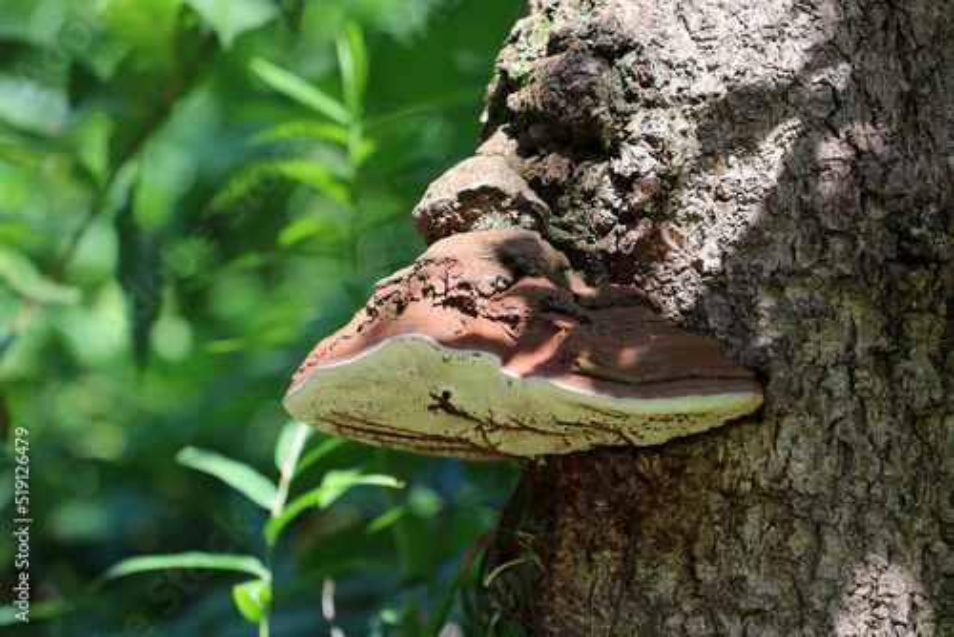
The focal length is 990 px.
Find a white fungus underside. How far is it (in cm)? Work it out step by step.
Position in the image: (487, 407)
Edge pixels: (292, 391), (750, 410)
Size in pixels = √((750 - 292)² + (410 - 391)²) = 458 px
Physical size ≈ 21.2 cm
Depth = focal length · physical size / size in pixels = 990 · 21.2 / 458 = 45.8 cm
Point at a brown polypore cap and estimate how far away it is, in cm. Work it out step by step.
Position in the image: (514, 361)
Edge pixels: (311, 353), (750, 372)
Size in pixels = √((750 - 311)² + (372 - 353)²) = 439 px
Physical size ≈ 19.8 cm
Depth = focal length · physical size / size in pixels = 990 · 19.8 / 439 = 44.7 cm
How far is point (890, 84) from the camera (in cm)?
49.2
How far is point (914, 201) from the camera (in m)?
0.473
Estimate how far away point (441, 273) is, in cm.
45.2
